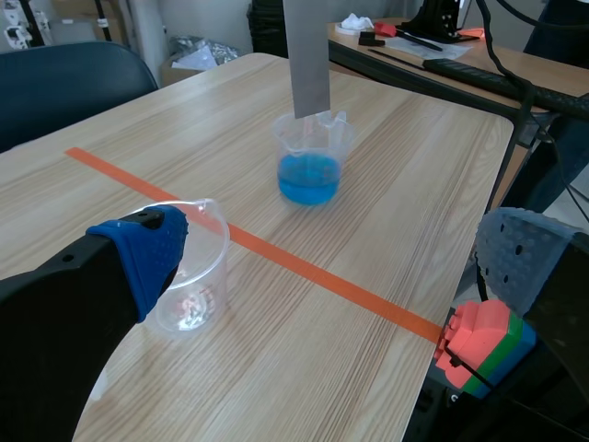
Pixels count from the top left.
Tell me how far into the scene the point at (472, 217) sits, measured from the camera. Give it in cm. approx. 44.7cm
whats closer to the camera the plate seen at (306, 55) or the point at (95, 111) the plate seen at (306, 55)
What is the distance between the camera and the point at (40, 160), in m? approx. 0.486m
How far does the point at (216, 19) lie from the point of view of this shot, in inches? approx. 91.6in
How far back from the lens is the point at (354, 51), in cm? approx. 85.3cm
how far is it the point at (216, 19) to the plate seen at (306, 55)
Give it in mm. approx. 2344mm
